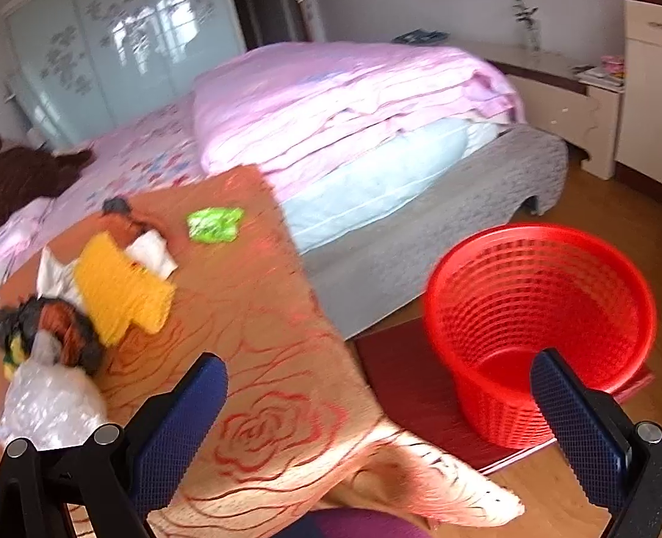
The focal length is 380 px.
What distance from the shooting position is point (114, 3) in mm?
2426

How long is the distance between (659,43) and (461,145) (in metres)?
0.83

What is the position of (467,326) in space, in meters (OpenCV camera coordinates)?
(0.148, 0.064, 0.390)

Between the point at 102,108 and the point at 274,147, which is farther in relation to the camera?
the point at 102,108

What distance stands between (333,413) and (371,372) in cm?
28.6

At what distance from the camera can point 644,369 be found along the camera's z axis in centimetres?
34.5

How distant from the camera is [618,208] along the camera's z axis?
1.07m

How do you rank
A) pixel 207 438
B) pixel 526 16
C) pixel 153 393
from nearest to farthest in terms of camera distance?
pixel 207 438 → pixel 153 393 → pixel 526 16

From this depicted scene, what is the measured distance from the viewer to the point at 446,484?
0.22 metres

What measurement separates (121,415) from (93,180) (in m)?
1.38

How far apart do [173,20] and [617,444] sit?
3969 millimetres

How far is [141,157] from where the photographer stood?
4.051ft

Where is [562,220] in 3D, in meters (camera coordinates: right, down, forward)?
(0.793, -0.163, 1.111)

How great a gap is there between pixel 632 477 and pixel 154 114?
243.2 centimetres

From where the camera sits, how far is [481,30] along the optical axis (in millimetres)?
1852

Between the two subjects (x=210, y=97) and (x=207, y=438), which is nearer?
(x=207, y=438)

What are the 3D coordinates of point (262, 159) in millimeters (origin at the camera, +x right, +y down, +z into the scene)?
(-151, -234, 781)

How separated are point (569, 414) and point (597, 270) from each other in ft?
1.02

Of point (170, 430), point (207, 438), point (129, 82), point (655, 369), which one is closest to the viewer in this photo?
point (170, 430)

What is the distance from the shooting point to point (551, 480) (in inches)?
22.85

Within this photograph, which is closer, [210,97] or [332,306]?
[332,306]

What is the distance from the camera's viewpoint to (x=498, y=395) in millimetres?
229

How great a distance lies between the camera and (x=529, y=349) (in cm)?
41.9
